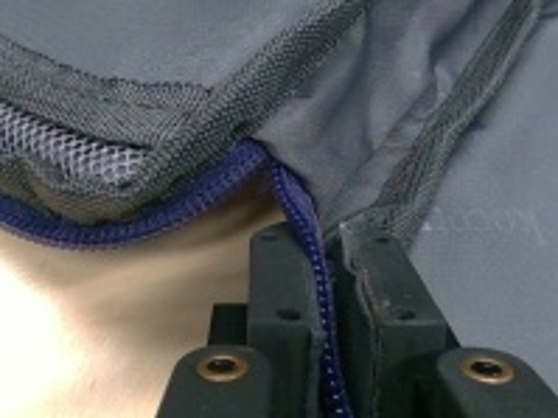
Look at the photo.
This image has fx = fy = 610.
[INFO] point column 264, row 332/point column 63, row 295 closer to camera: point column 264, row 332
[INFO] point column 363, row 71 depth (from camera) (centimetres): 13.7
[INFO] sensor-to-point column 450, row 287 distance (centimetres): 12.1
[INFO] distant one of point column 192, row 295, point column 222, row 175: point column 192, row 295
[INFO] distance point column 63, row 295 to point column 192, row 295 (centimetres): 2.6
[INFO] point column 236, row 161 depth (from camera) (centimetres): 10.6
